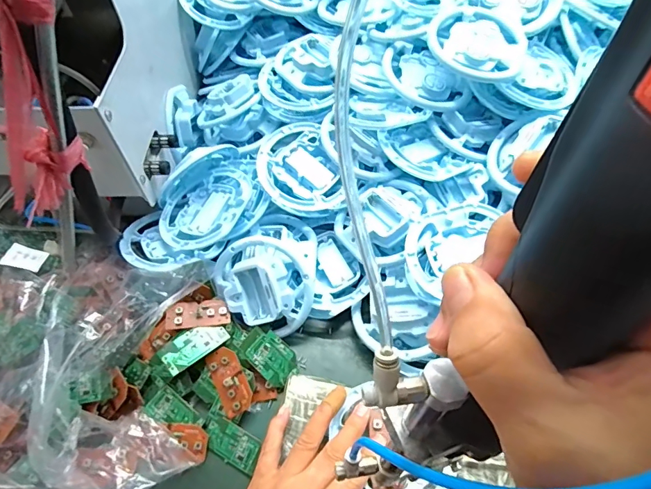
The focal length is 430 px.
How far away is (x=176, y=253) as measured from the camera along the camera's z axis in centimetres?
44.8

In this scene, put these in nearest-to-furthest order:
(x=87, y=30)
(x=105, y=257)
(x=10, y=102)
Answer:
(x=10, y=102), (x=105, y=257), (x=87, y=30)

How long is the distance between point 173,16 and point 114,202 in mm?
250

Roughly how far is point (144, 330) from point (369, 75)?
14.09 inches

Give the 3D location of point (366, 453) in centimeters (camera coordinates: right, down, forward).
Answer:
(2.2, 11.3, 23.1)

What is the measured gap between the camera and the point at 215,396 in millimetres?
399

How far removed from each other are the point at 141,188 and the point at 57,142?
19.9 cm

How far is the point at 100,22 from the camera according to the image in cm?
52.1

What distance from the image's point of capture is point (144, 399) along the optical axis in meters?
0.394

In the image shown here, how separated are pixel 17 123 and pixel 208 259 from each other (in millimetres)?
221

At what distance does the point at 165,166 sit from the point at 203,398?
0.235 m

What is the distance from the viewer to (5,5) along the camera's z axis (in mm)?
194

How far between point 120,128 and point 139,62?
8.6 cm

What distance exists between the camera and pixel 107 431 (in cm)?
36.4

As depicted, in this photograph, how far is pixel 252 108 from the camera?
515 millimetres

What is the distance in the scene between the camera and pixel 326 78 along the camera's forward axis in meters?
0.498

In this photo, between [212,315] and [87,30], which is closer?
[212,315]

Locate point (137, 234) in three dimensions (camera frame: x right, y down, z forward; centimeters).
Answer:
(-19.9, -1.1, 45.3)

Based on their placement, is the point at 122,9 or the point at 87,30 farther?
the point at 87,30

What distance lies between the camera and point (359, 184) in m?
0.465

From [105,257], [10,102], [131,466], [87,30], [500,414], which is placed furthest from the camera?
[87,30]

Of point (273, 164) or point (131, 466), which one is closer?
point (131, 466)

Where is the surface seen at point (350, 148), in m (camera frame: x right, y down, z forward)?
(0.027, -0.103, 0.459)
